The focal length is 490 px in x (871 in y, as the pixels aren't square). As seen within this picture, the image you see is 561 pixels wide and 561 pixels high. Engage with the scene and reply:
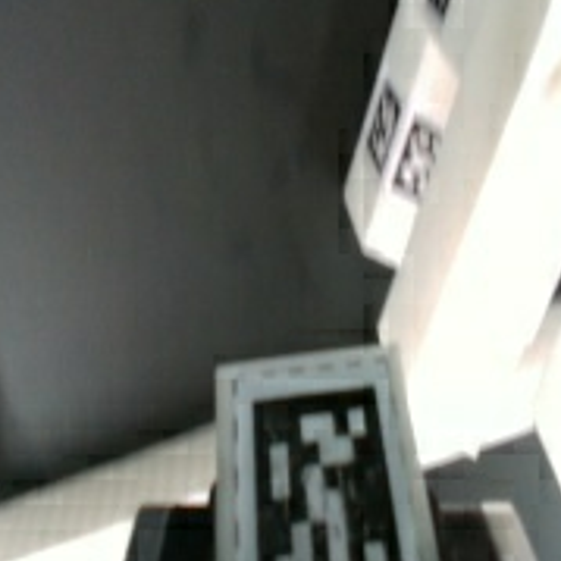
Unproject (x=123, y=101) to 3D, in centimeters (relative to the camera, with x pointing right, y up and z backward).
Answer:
(-7.1, 4.6, -22.7)

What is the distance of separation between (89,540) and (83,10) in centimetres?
15.4

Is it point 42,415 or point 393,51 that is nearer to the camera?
point 393,51

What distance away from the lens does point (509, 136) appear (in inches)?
5.37

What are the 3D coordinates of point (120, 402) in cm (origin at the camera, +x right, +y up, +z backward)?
(-8.9, -3.8, -27.9)

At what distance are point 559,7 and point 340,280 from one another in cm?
14.9

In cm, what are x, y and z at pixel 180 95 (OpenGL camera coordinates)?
(-4.6, 4.8, -22.7)

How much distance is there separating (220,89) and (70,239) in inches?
3.41

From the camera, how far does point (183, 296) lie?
0.855ft

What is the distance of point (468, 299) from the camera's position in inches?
6.03

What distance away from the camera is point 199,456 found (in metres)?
0.279

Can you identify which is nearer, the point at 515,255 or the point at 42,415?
the point at 515,255

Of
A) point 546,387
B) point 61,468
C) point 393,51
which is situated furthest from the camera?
point 61,468

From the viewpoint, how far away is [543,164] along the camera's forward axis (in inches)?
5.49

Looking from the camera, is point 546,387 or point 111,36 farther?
point 111,36

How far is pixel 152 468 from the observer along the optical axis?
0.282 meters

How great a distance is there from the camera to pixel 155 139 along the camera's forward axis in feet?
0.765

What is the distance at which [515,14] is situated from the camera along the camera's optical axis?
0.451ft

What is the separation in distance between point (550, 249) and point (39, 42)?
20.5 centimetres

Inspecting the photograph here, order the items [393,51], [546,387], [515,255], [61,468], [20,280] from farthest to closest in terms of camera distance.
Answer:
1. [61,468]
2. [20,280]
3. [393,51]
4. [546,387]
5. [515,255]

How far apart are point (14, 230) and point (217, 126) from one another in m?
0.103

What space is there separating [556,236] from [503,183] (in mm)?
22

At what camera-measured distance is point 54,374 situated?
269mm
